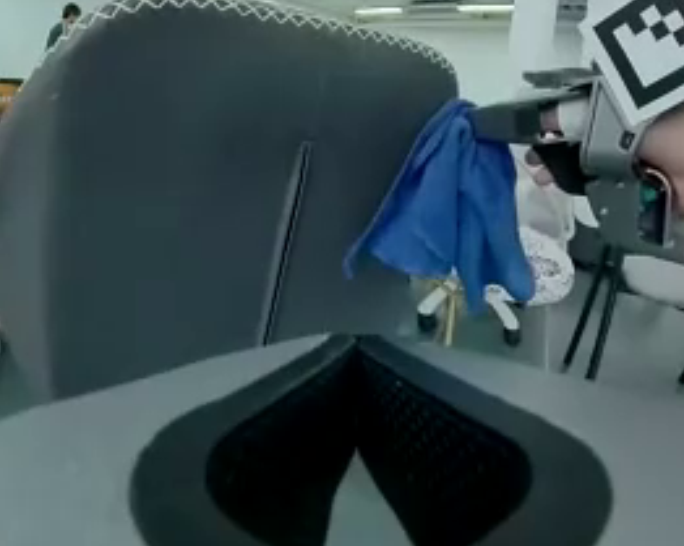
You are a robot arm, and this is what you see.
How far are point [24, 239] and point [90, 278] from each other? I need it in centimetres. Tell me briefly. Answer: Around 4.5 cm.
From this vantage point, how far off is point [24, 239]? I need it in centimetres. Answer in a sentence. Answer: The depth is 20.0 cm.
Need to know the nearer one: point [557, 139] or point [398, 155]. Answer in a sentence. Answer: Point [557, 139] sits closer.
